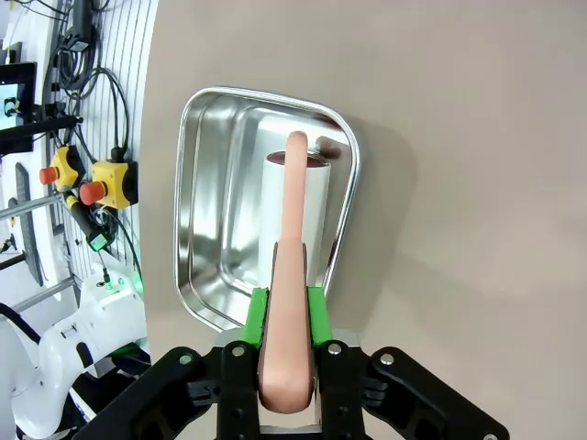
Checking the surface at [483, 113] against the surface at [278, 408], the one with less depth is the surface at [278, 408].
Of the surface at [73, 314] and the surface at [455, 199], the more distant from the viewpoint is the surface at [73, 314].
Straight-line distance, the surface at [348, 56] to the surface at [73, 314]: 66.7cm.
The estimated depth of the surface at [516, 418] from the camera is 21.3cm.
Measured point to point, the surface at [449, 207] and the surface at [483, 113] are 6.6cm apart.
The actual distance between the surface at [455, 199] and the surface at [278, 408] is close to 16.8cm.
